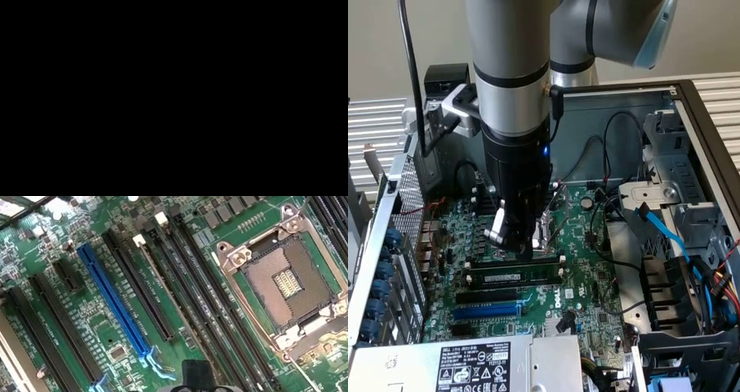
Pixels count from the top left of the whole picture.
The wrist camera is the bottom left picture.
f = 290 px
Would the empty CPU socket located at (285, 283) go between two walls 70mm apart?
yes

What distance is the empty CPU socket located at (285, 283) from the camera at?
around 218mm

